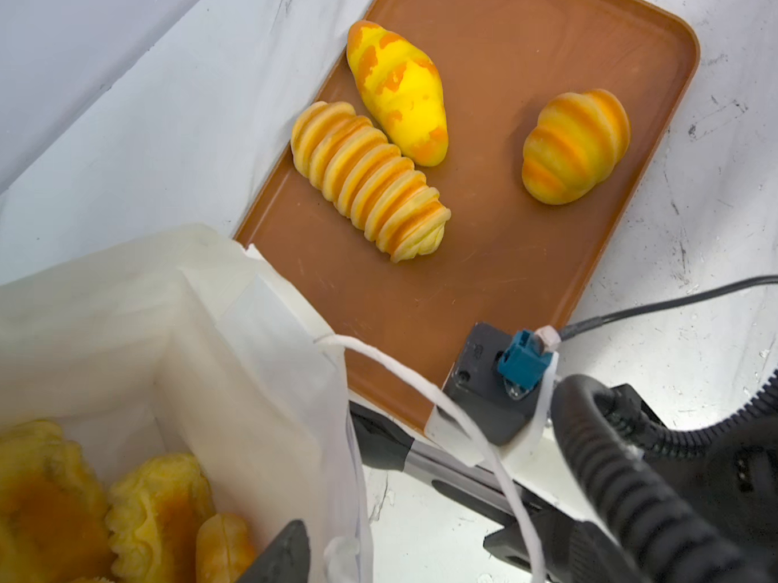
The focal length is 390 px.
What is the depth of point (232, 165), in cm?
34.5
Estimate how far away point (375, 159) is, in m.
0.29
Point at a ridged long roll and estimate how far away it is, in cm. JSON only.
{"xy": [370, 180], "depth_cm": 28.5}
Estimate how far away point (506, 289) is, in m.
0.31
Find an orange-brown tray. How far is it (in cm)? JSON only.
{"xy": [530, 272], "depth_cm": 31.4}
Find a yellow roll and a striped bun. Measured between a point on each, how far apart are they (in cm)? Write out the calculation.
Yellow roll: pixel (400, 91), depth ≈ 29.9 cm
Striped bun: pixel (574, 146), depth ≈ 27.8 cm
Gap in the image plane ≈ 13.7 cm
Depth gap = 29.9 - 27.8 = 2.1 cm
Distance = √(gap in the image plane² + depth gap²) = √(13.7² + 2.1²) = 13.9 cm
